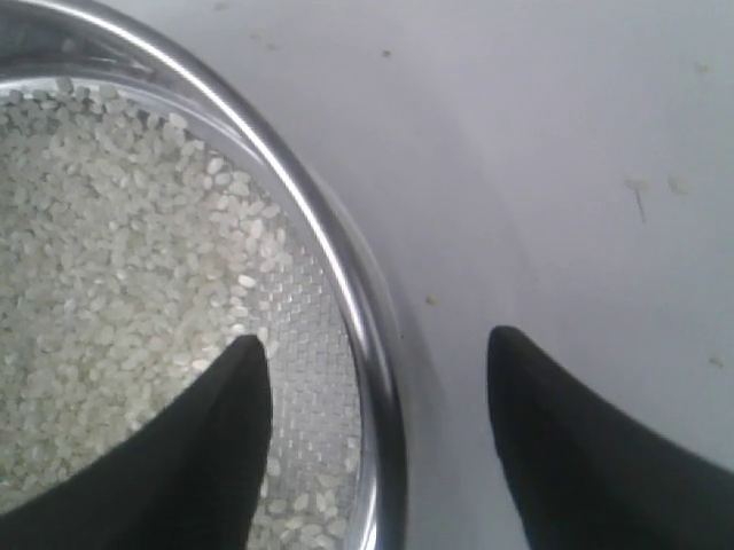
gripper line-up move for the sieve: Left 9 millimetres, up 5 millimetres
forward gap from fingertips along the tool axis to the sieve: 25 millimetres
